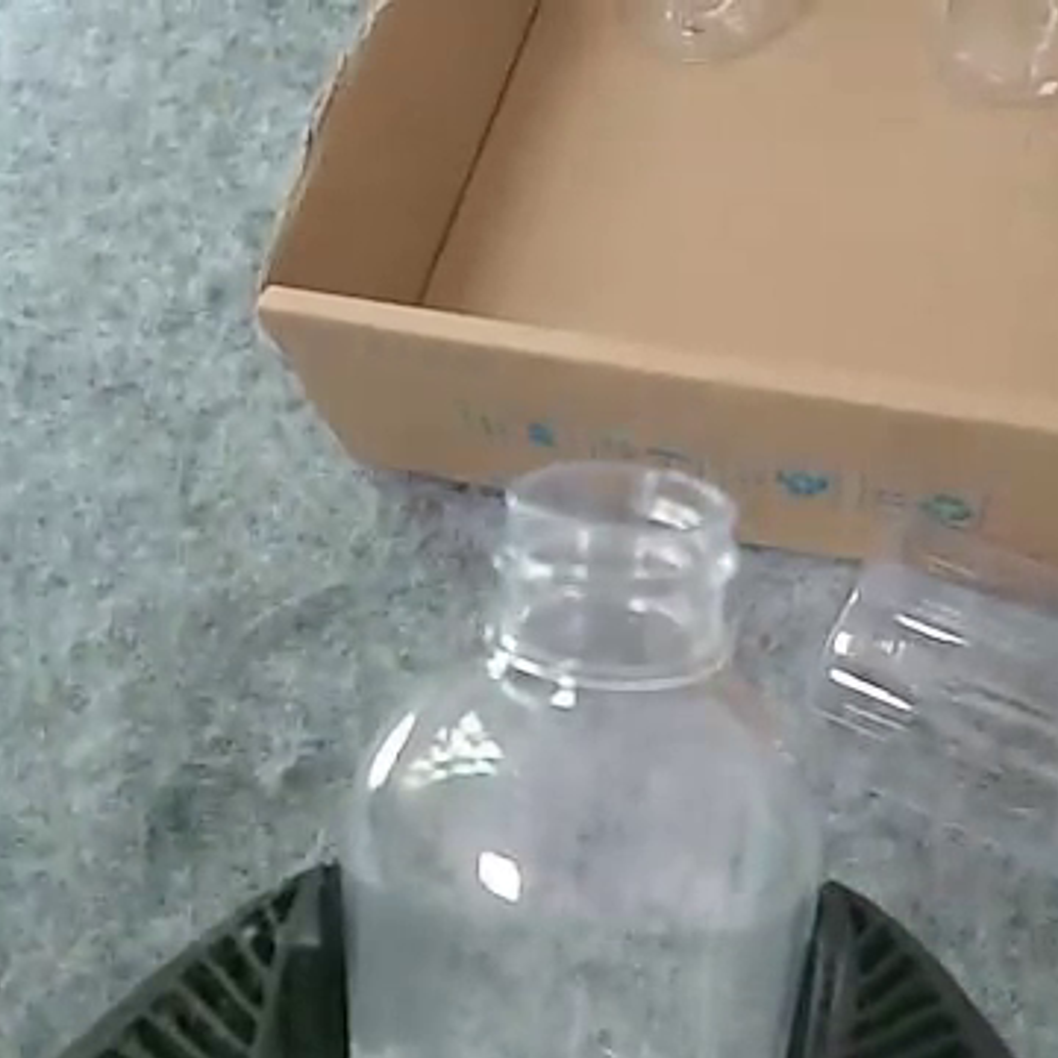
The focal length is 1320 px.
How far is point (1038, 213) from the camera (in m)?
0.256
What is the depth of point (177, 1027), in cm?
10.7
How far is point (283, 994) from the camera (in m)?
0.114
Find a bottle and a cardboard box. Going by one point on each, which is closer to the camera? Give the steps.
Bottle: pixel (583, 830), depth ≈ 11.9 cm
Cardboard box: pixel (803, 277), depth ≈ 26.2 cm
Depths: 11.9 < 26.2
Answer: bottle
